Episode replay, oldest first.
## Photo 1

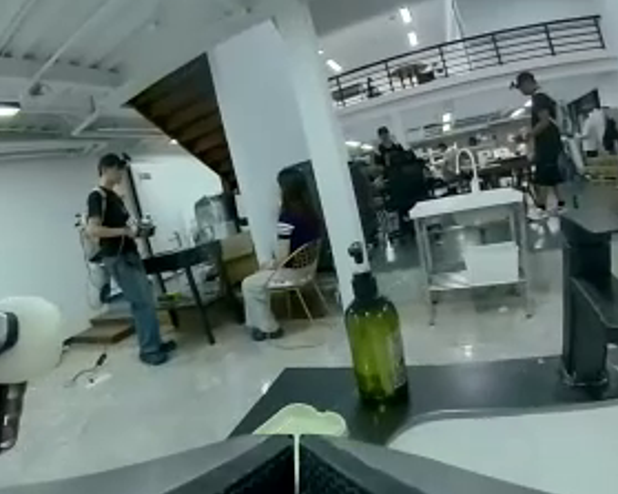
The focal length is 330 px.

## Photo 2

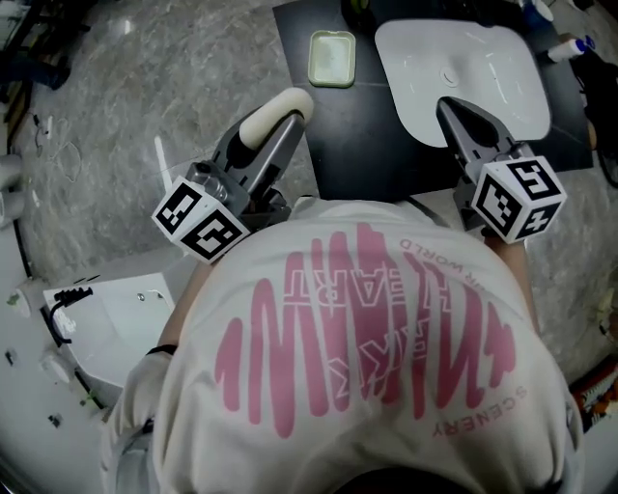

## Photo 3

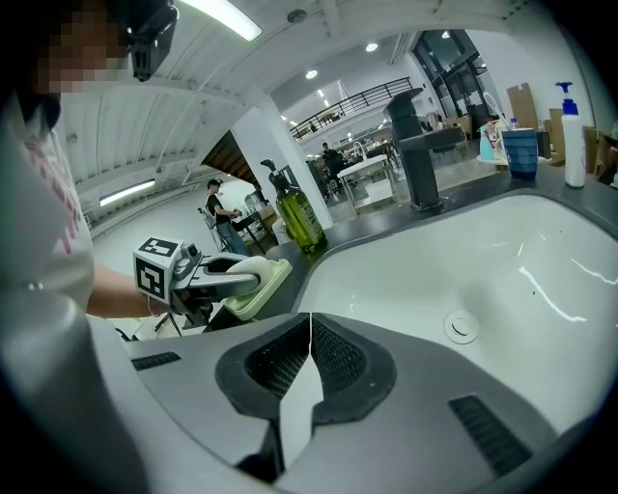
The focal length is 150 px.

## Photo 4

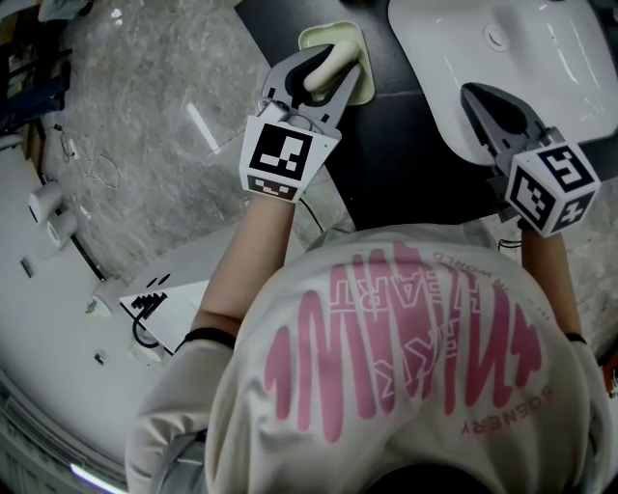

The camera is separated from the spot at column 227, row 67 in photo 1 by 10 feet.
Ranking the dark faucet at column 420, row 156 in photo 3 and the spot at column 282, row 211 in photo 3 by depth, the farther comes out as the spot at column 282, row 211 in photo 3.
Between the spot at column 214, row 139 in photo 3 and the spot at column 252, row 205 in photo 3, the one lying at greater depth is the spot at column 252, row 205 in photo 3.
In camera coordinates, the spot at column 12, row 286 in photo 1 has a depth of 10 feet.
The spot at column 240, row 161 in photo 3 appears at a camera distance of 12 feet.
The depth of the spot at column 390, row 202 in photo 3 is 7 feet.
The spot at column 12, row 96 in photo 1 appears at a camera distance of 8 feet.
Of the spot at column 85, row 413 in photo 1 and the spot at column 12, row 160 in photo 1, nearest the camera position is the spot at column 85, row 413 in photo 1.
